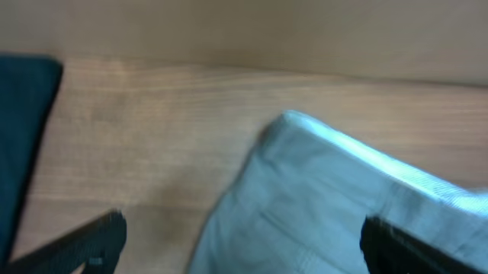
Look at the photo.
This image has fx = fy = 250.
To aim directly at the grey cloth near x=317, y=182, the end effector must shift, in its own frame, down.
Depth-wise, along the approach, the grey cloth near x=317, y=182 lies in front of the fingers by 14.6 centimeters.
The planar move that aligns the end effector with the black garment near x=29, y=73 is 23.5 centimeters left and 1.8 centimeters up.
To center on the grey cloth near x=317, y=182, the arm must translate right.
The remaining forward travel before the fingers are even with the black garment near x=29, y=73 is 19.9 centimeters.
